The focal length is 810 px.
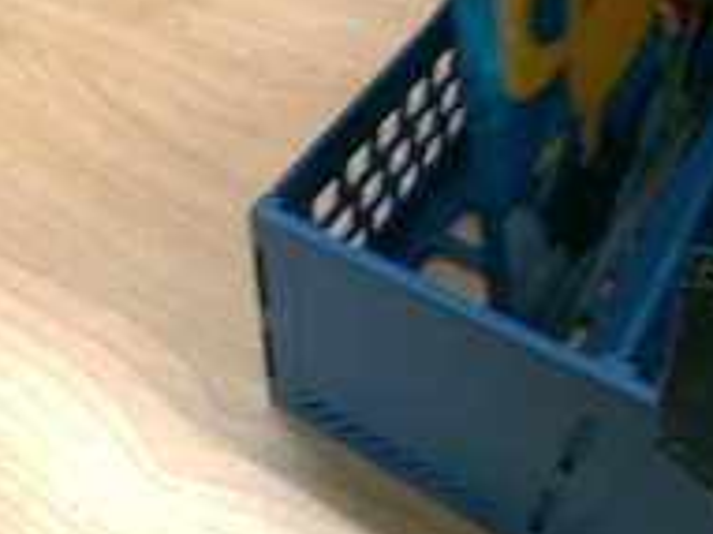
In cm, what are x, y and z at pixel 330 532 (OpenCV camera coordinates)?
(-0.8, 7.5, 23.3)

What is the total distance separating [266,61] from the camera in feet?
1.203

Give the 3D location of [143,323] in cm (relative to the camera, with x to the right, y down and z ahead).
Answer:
(-7.4, 1.9, 27.4)

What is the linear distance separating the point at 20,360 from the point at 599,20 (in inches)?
8.03

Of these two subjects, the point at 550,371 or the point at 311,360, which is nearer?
the point at 550,371

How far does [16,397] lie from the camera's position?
254 mm

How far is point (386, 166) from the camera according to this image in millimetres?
246

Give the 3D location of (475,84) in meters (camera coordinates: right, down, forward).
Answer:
(0.024, -0.039, 0.173)

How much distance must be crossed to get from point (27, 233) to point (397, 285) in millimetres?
182

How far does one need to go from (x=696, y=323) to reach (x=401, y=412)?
0.128 meters

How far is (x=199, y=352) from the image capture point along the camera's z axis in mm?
267

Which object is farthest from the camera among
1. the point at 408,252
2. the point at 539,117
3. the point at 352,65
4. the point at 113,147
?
the point at 352,65

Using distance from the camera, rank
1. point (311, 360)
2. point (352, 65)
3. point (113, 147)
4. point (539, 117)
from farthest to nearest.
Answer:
point (352, 65)
point (113, 147)
point (311, 360)
point (539, 117)

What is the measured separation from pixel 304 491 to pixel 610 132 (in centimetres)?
13.5

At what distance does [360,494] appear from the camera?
0.240 metres

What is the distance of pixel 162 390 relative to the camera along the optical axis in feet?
0.847

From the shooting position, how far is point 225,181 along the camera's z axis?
31.8 cm

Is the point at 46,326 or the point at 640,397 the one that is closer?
the point at 640,397

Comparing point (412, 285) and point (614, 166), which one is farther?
point (614, 166)

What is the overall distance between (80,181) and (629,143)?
0.202m

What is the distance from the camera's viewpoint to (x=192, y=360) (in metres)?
0.266

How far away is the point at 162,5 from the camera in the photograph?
1.290 feet

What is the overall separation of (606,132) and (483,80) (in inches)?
3.05
